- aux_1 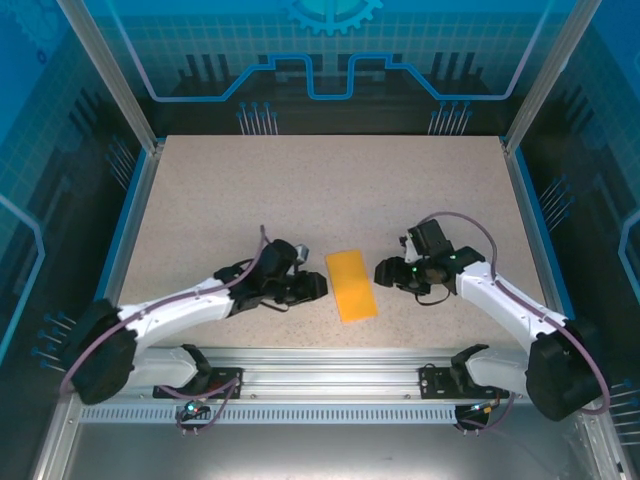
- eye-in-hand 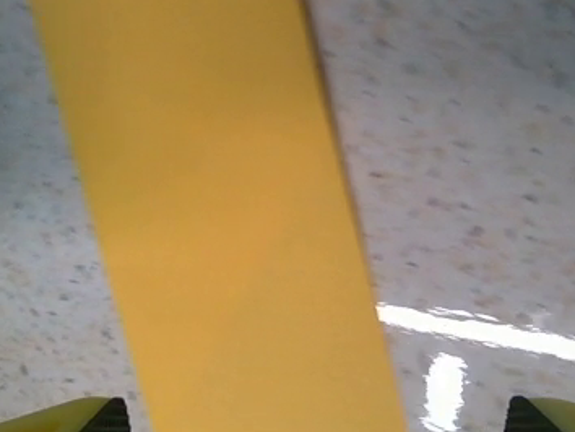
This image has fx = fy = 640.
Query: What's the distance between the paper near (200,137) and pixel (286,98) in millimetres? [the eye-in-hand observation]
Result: 33
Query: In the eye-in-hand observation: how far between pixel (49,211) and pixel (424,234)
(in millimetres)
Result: 145
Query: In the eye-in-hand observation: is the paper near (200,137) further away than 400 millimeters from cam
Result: No
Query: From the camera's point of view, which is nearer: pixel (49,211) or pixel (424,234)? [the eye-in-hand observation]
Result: pixel (424,234)
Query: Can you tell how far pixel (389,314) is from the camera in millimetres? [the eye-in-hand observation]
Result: 173
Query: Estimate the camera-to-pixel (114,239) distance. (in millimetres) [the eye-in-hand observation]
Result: 223
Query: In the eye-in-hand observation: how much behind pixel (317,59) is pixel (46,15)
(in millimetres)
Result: 49
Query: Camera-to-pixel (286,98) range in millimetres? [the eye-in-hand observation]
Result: 173
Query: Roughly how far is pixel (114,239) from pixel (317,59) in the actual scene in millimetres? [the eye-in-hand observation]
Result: 101
